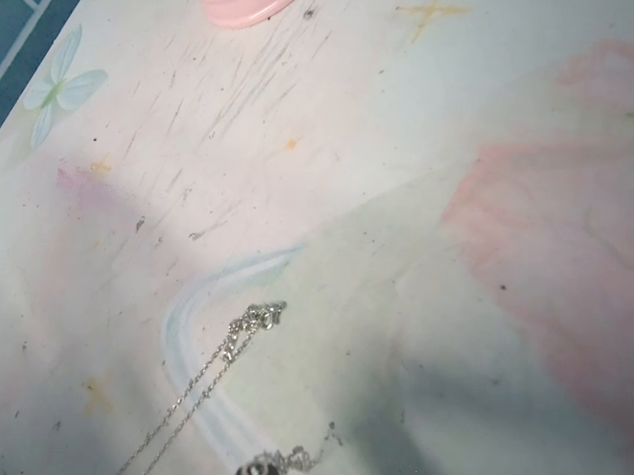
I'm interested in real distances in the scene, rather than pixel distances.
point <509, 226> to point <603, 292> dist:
2.9 centimetres
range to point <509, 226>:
13.3 centimetres
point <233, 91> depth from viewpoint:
20.5 centimetres
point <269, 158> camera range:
17.8 centimetres
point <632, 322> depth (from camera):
11.4 centimetres
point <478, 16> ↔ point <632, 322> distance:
11.6 centimetres
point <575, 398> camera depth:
11.0 centimetres
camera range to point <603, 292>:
11.8 centimetres
